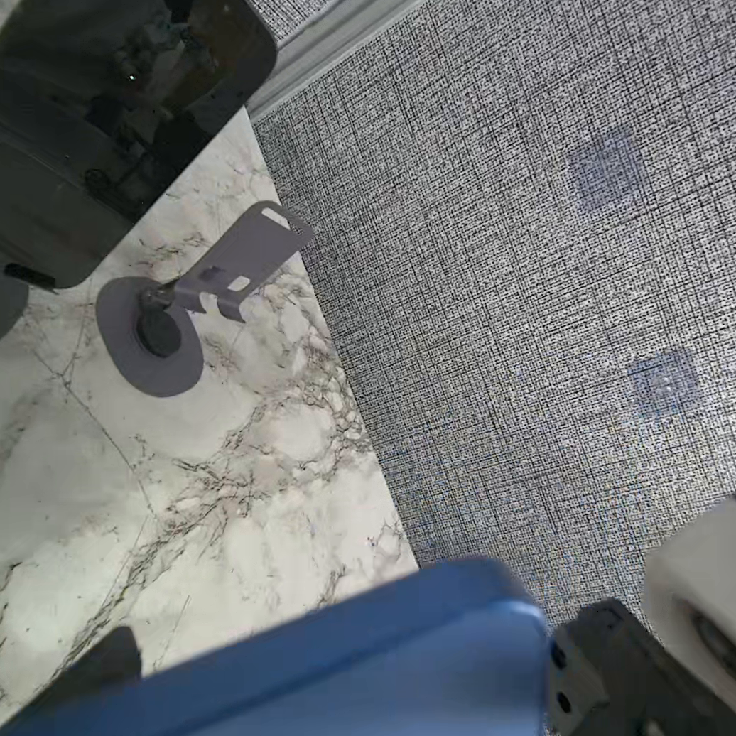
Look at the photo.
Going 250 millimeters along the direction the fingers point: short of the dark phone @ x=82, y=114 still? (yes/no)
no

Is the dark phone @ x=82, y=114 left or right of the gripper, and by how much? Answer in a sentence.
To be in line with the dark phone @ x=82, y=114, the fingertips should slide 10.4 centimeters left.

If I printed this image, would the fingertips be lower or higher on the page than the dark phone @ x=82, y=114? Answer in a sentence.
In the image, the fingertips appear lower than the dark phone @ x=82, y=114.

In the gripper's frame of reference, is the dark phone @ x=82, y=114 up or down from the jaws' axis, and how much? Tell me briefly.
You'd move 9.2 centimeters up.

